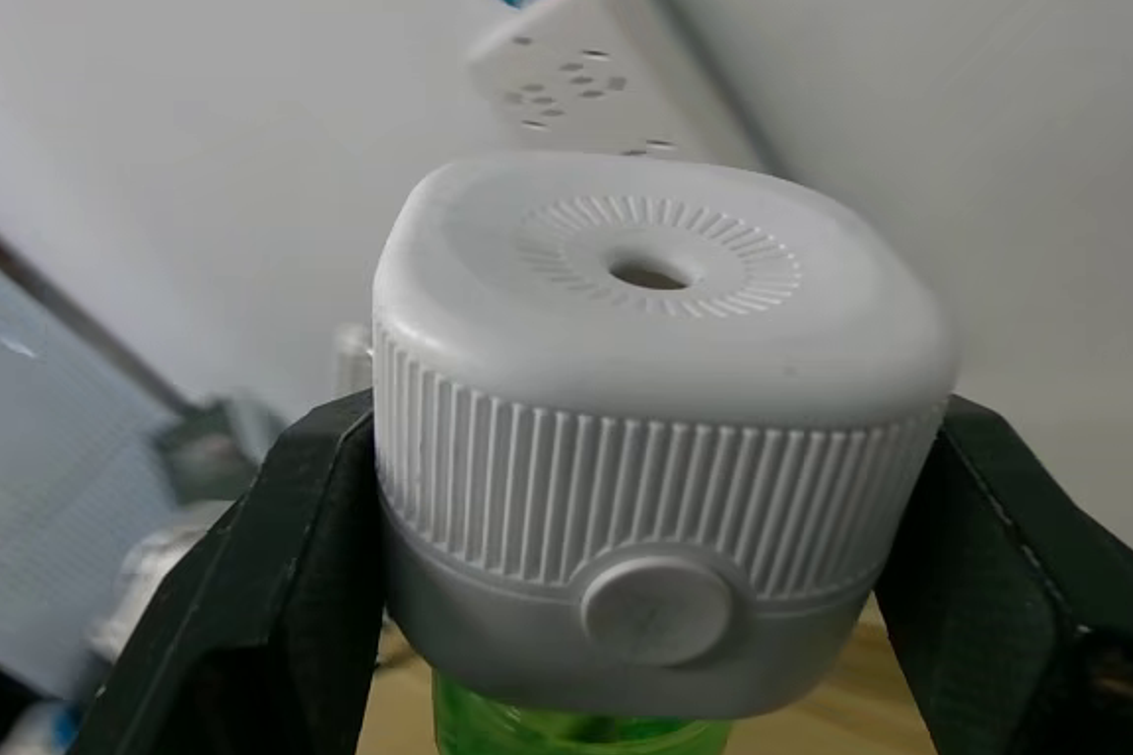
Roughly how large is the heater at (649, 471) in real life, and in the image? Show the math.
Real size: about 6.6 cm
Opposite edges: (625, 716), (680, 163)
Size in pixels = sqrt((680 - 625)^2 + (716 - 163)^2) = 556 px
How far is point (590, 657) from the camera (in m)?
0.07
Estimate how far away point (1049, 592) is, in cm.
6.0
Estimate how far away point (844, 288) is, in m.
0.08
